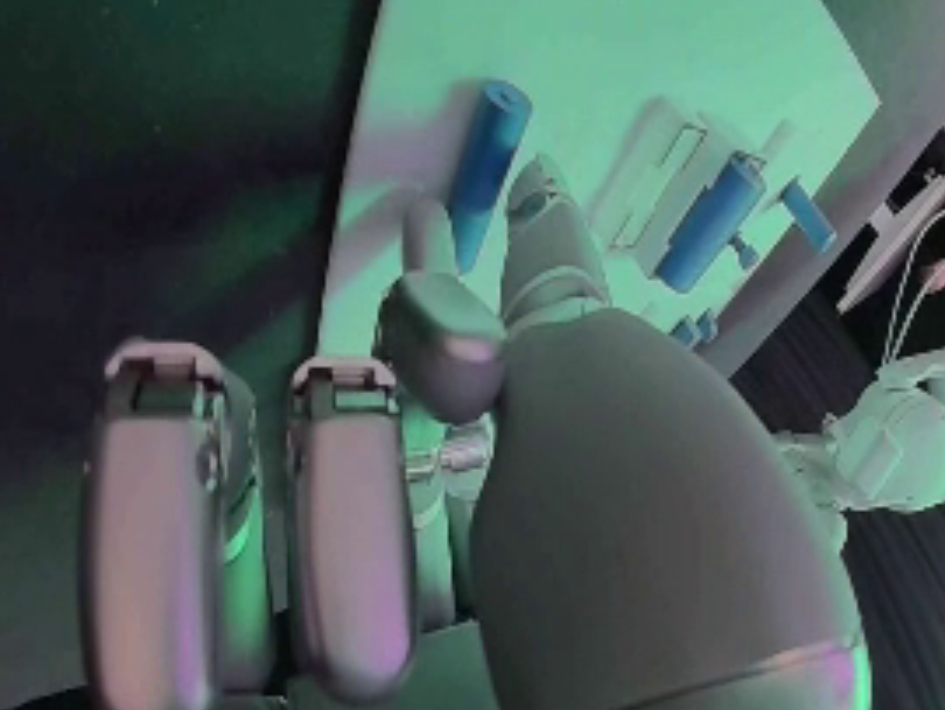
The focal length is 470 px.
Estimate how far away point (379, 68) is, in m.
0.100
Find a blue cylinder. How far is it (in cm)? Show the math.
Pixel: (715, 218)
Opposite edges: (668, 280), (754, 166)
Size in pixels = sqrt((754 - 668)^2 + (280 - 166)^2) = 143 px
True size ≈ 5.9 cm
Depth = focal length * true size / size in pixels = 470 * 5.9 / 143 = 19.4 cm
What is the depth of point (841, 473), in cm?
34.3
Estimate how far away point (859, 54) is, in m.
0.224
